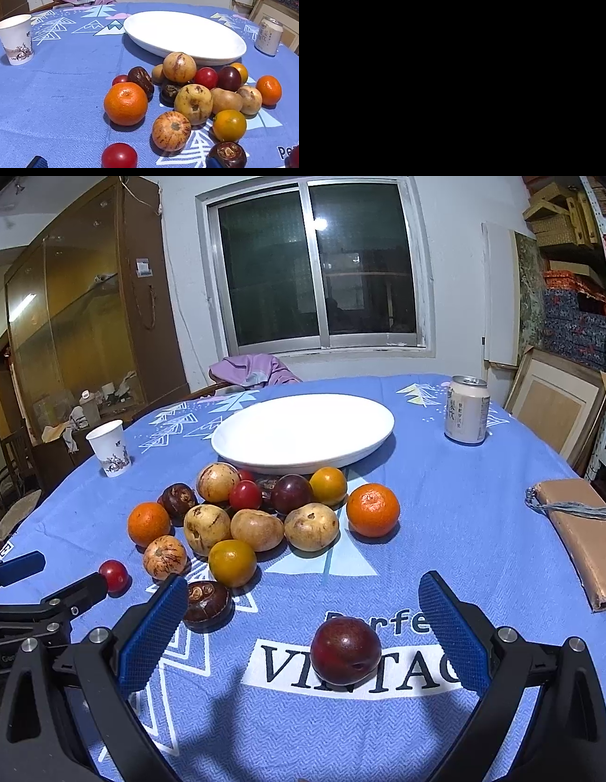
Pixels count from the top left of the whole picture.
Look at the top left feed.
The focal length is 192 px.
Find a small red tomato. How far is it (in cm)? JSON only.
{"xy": [119, 160], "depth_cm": 15.3}
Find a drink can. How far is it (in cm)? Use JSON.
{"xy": [268, 36], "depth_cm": 35.2}
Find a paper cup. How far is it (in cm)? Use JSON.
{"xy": [15, 40], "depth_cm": 28.6}
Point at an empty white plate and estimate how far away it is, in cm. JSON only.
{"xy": [185, 36], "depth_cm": 39.6}
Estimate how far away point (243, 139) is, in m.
0.195
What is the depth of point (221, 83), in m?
0.236
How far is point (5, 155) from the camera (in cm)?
17.5
